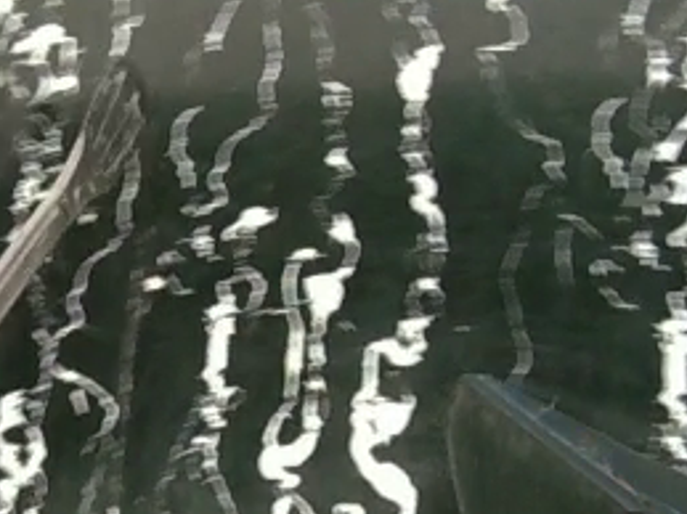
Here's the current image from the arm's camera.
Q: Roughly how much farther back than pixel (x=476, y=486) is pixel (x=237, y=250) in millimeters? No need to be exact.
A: Looks like 337 millimeters.
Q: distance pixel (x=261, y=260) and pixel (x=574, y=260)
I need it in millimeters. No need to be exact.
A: About 135 millimeters.
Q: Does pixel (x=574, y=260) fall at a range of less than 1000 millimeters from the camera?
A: Yes
